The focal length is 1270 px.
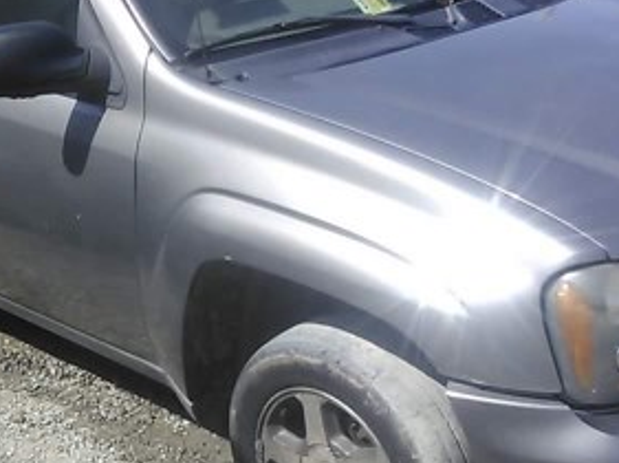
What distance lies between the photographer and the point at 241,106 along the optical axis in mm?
3054

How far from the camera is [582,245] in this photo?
252 cm

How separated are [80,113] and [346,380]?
44.4 inches

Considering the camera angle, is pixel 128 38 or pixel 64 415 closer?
pixel 128 38

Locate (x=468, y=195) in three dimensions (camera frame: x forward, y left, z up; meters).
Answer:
(2.63, -0.33, 0.08)

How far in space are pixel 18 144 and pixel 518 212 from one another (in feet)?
5.32

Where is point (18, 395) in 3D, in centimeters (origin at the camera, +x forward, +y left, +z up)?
(440, 101, -57)

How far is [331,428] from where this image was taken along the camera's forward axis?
299 cm

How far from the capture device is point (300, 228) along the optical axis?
2.85 m

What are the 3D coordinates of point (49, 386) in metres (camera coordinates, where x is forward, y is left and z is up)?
(4.44, 0.91, -0.54)

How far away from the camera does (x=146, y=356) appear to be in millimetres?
3506

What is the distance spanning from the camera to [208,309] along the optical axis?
3240 mm

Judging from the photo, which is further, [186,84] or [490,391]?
[186,84]

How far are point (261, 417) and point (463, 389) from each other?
2.15ft

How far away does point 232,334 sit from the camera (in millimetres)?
3319

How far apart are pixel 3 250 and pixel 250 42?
1.06 meters

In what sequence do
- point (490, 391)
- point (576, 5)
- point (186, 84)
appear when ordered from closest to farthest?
point (490, 391)
point (186, 84)
point (576, 5)

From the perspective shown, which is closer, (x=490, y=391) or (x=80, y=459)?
(x=490, y=391)

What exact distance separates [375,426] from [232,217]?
0.61 metres

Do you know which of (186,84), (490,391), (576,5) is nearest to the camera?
(490,391)

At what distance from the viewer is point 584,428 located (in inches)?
99.4

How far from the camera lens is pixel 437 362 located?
104 inches

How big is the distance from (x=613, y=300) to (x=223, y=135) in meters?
1.05
